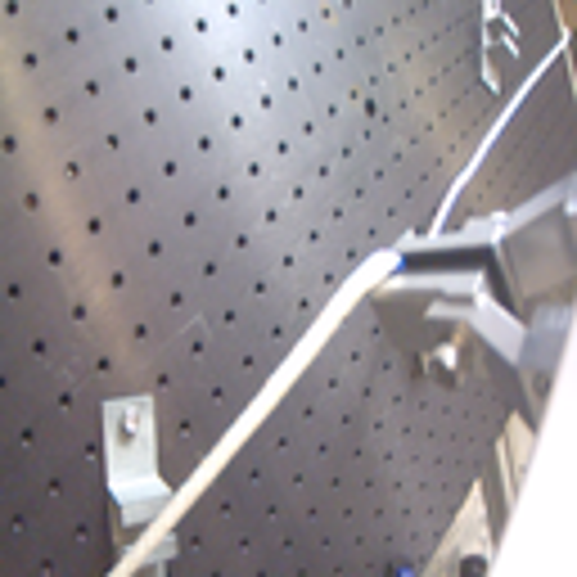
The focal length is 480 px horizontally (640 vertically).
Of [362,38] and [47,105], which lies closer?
[47,105]

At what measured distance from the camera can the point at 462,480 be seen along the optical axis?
1.400 ft

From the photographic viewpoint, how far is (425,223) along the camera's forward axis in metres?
0.385

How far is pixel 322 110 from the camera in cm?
31.8

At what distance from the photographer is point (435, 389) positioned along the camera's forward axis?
1.299ft

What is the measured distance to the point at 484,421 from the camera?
0.449 m

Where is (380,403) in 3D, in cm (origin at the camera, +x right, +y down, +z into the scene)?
(6.7, 6.4, 35.5)

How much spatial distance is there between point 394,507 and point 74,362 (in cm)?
26.4

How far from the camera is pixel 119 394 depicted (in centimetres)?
23.9

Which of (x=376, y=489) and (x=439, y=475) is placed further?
(x=439, y=475)

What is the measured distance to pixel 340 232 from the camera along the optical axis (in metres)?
0.328

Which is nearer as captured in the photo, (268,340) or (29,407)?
(29,407)

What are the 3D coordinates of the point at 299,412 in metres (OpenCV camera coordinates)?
(0.005, 0.060, 0.310)

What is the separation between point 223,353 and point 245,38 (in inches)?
5.82

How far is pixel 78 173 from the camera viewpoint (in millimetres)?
227

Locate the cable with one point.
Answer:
(268, 407)

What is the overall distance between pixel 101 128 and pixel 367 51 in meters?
0.207

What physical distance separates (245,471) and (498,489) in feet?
1.329
